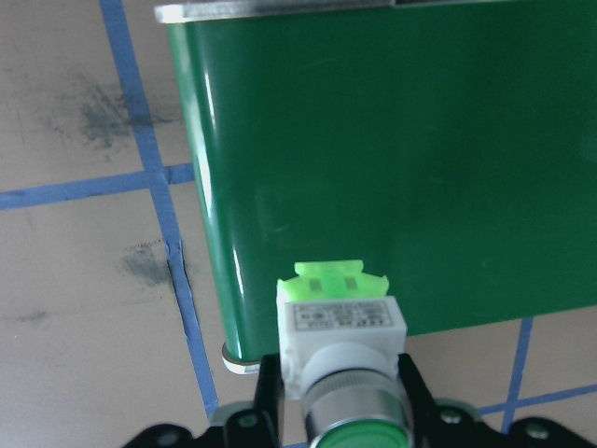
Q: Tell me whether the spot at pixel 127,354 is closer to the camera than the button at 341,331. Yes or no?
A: No.
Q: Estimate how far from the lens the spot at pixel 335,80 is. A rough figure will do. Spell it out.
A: Sixteen centimetres.
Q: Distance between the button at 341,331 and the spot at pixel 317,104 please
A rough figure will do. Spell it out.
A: Nine centimetres.
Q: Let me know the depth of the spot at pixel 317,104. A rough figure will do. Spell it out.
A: Sixteen centimetres.
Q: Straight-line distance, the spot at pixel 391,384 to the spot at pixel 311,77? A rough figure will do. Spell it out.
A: Eleven centimetres.
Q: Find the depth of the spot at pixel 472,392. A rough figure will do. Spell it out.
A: Thirty-five centimetres.
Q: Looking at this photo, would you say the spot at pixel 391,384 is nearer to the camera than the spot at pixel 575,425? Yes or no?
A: Yes.
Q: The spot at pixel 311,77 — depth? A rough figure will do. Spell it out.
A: Sixteen centimetres.
